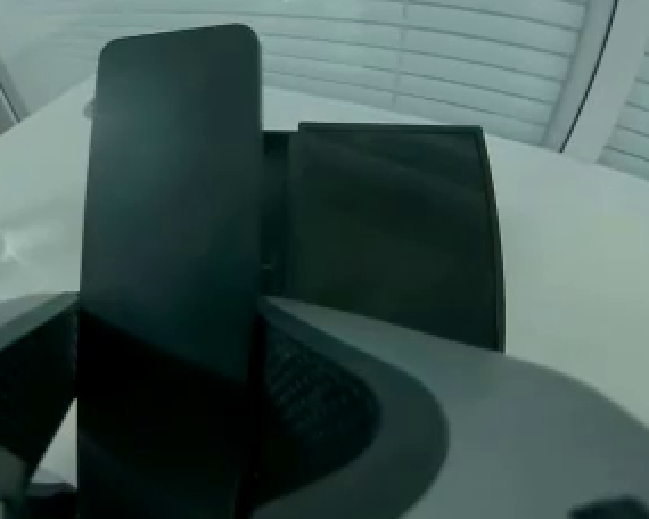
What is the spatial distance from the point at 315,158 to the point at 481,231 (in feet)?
0.20

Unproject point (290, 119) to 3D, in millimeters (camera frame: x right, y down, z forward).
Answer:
(-24, -117, 282)

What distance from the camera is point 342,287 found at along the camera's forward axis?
118 millimetres

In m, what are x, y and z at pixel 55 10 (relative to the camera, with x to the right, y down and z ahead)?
(-0.372, -0.353, 0.302)

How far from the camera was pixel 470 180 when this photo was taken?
0.412 feet

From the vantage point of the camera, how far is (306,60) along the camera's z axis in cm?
31.0

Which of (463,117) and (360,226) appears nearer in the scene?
(360,226)

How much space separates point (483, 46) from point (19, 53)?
0.75m

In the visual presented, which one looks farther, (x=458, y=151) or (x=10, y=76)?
(x=10, y=76)

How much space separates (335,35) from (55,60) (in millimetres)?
486

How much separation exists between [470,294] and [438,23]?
242 mm

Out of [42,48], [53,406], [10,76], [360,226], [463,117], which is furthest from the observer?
[10,76]

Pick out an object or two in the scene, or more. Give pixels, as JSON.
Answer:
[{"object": "handset", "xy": [171, 221]}]

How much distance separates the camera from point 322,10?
0.869 ft

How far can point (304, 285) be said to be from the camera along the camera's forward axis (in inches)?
4.65

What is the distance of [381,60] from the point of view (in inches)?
11.56

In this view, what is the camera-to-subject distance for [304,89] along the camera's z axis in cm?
33.7

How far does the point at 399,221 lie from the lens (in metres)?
0.12
